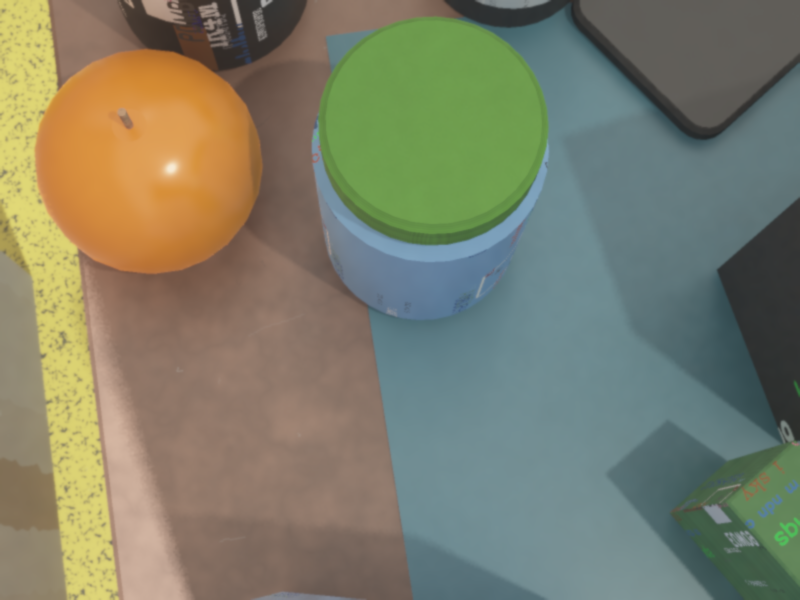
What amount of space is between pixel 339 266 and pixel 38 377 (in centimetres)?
68.7

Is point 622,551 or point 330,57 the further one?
point 330,57

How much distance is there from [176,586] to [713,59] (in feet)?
0.826

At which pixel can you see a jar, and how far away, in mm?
(428, 164), 297 mm

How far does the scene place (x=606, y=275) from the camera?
1.299 feet

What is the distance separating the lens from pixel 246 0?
0.364 m

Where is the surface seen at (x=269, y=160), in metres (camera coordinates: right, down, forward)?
(-0.045, -0.048, 0.404)

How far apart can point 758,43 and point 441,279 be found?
159 mm

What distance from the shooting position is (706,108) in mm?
401

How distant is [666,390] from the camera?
38.8 cm

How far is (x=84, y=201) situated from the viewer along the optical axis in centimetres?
34.1

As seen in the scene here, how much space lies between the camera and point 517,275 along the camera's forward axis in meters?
0.395

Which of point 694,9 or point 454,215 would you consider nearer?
point 454,215

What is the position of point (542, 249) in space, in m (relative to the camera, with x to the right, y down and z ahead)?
(0.048, -0.017, 0.398)

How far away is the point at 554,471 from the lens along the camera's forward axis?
15.00 inches

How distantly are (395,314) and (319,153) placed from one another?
0.082m

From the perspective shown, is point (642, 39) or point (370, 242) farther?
point (642, 39)

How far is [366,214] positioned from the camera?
29.8 centimetres
